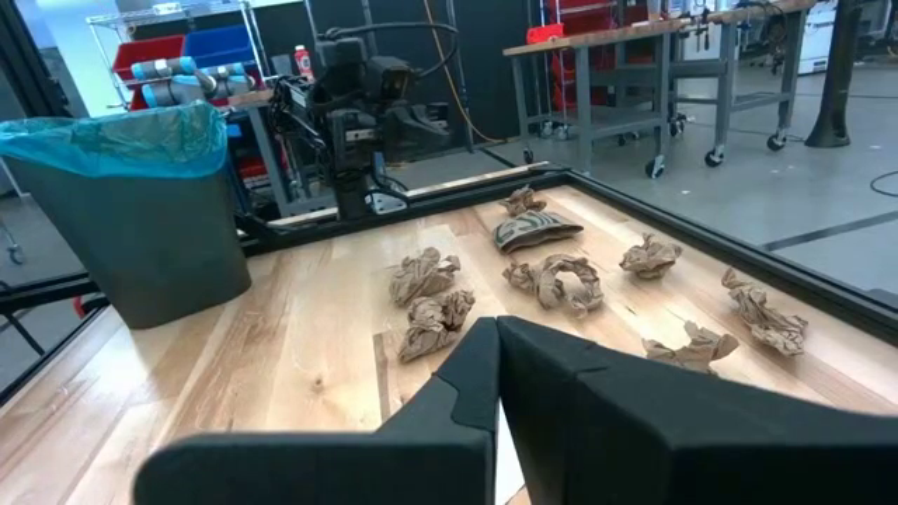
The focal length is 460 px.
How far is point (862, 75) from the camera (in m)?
4.53
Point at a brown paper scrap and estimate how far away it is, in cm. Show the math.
Position in the image: (778, 328)
Endpoints: (730, 292), (803, 345)
Size in pixels = sqrt((803 - 730)^2 + (345 - 292)^2) = 90 px
True size ≈ 6.7 cm
Depth = focal length * true size / size in pixels = 460 * 6.7 / 90 = 34.2 cm
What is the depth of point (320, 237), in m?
0.74
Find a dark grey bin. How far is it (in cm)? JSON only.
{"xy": [148, 232], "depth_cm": 48.2}
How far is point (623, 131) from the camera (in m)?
3.29
